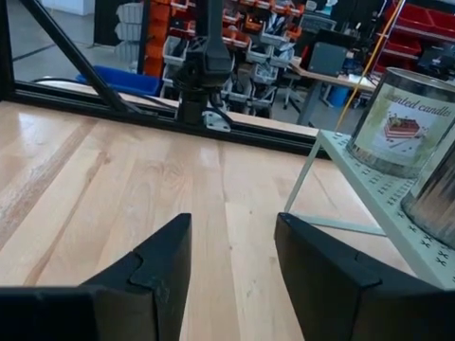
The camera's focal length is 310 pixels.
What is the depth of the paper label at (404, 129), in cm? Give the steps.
Physical span ≈ 6.2 cm
Edge pixels: (389, 161), (421, 96)
Apparent span = √((421 - 389)² + (161 - 96)²) = 72 px
Depth = focal length · physical span / apparent span = 310 · 6.2 / 72 = 26.7 cm
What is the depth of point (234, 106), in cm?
222.7
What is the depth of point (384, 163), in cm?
29.1
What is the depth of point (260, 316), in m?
0.29
